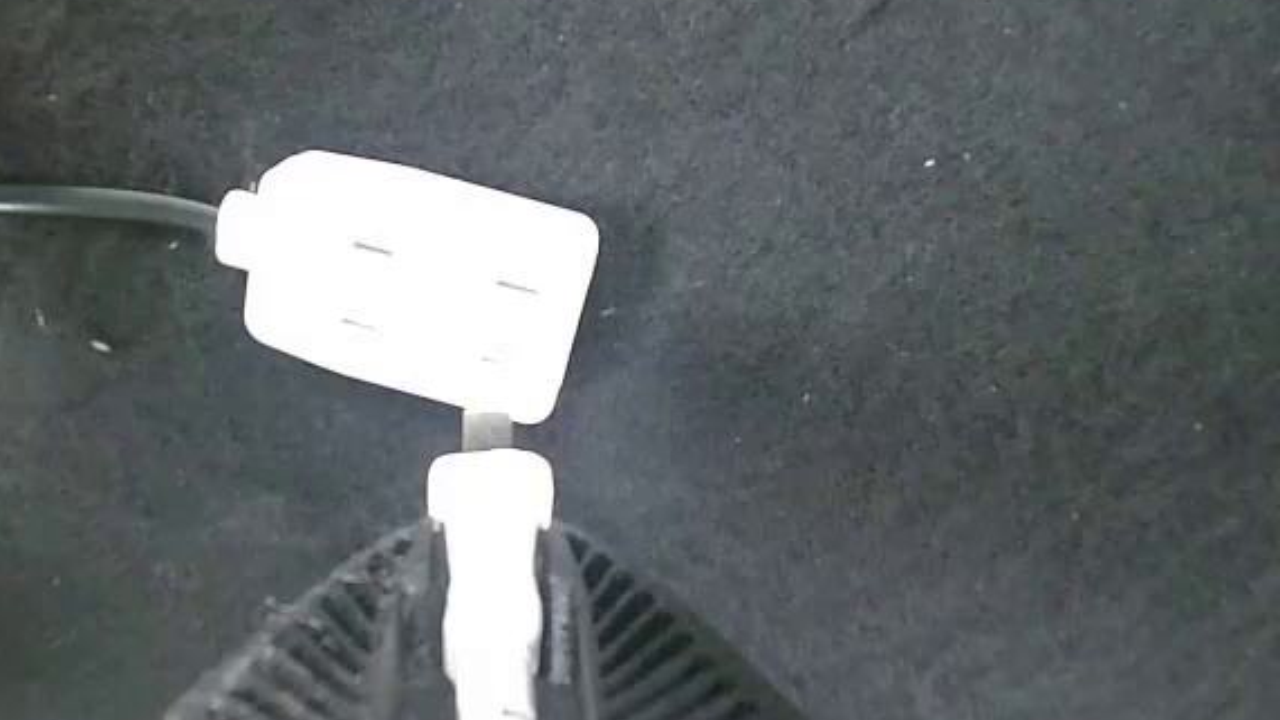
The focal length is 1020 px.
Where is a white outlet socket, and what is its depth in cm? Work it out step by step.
Position in the image: (418, 283)
Edges: (216, 228), (578, 327)
Size in the image = sqrt((578 - 216)^2 + (327 - 228)^2) = 375 px
Physical size: about 5.5 cm
Depth = focal length * physical size / size in the image = 1020 * 5.5 / 375 = 15.0 cm
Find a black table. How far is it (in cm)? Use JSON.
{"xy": [967, 232], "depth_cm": 15.7}
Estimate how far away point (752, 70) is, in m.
0.149
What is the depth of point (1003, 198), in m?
0.155
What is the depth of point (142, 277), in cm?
16.6
